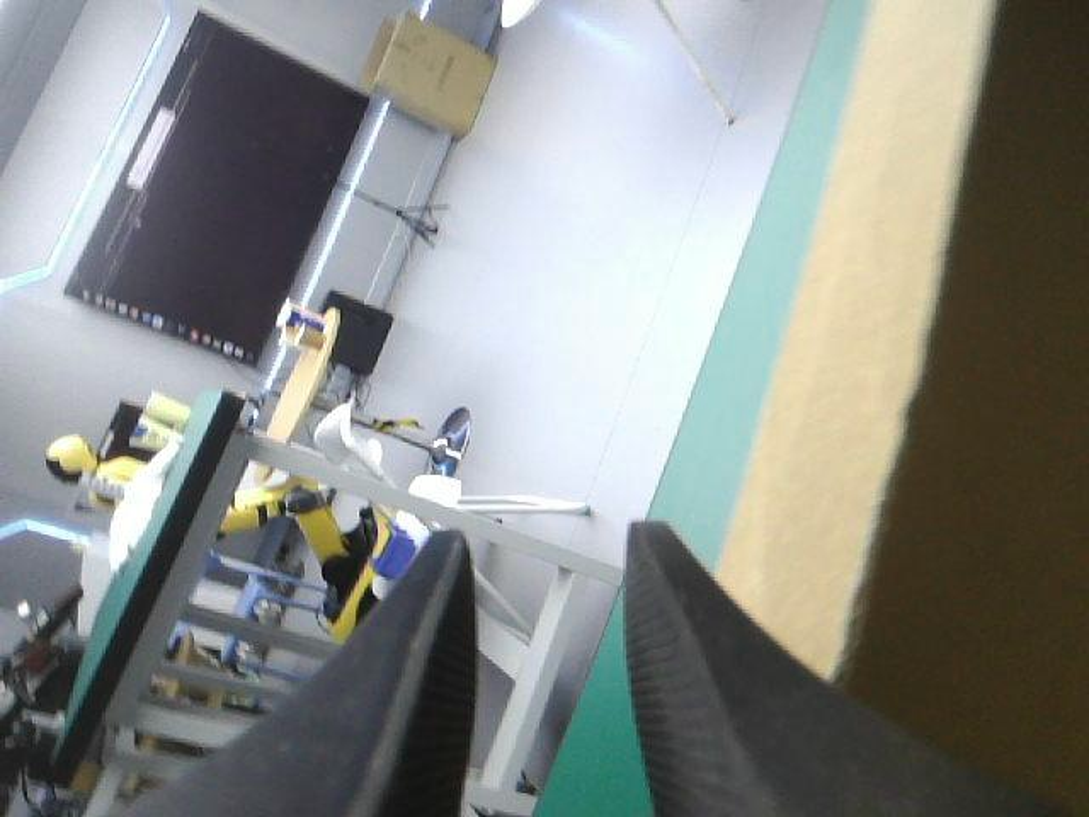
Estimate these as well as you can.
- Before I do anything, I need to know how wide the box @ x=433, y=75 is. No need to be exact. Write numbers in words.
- ninety-three centimetres
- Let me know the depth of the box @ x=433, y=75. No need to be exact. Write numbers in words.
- six hundred fifty-five centimetres
